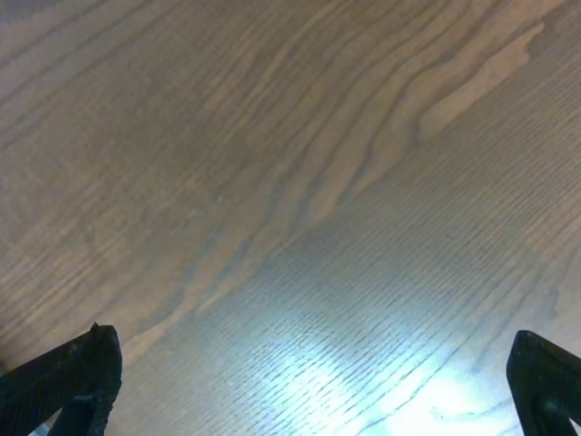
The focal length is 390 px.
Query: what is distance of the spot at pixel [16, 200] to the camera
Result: The camera is 31.7 centimetres from the spot at pixel [16, 200].
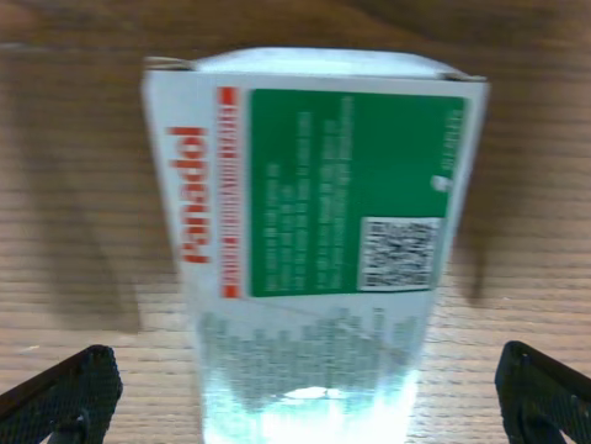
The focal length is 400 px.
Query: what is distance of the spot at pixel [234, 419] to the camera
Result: The camera is 8.1 centimetres from the spot at pixel [234, 419].
